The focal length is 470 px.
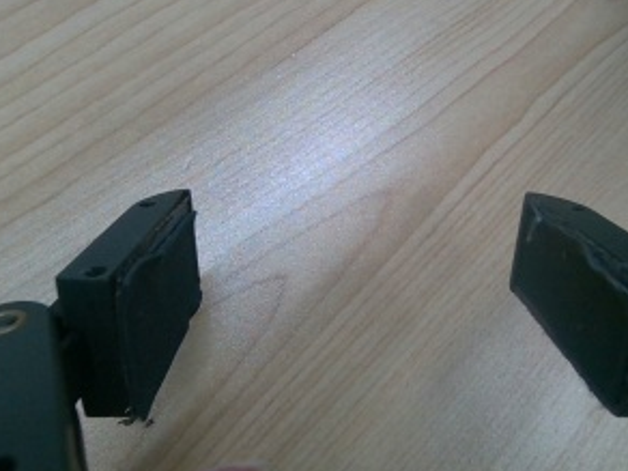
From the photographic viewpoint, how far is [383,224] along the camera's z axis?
0.132m

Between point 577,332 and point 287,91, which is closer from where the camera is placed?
point 577,332

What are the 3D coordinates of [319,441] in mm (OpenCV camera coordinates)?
(1, 48, 110)

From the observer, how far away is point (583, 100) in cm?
16.0

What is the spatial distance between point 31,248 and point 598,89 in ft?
0.613

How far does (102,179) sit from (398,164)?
0.274 ft

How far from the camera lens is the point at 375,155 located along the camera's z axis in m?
0.140

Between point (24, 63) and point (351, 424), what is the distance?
13.4 cm

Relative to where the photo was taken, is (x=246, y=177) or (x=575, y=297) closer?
(x=575, y=297)

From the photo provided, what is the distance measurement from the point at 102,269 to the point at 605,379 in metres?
0.082

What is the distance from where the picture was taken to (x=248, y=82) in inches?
5.62

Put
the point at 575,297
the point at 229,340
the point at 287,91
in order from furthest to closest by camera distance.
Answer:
the point at 287,91 > the point at 229,340 > the point at 575,297

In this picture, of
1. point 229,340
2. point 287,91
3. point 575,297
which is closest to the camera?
point 575,297

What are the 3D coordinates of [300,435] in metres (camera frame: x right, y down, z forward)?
(-0.003, 0.047, 0.110)

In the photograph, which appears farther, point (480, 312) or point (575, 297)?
point (480, 312)

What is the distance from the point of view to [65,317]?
0.069 m

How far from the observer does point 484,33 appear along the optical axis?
0.542ft

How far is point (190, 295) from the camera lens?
0.098 m

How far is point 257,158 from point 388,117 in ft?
0.144

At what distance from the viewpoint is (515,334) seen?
12.6 centimetres

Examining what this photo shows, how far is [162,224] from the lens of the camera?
0.086m

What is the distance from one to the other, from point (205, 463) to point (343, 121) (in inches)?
3.91

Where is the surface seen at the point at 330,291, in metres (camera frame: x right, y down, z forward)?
(0.004, 0.015, 0.123)
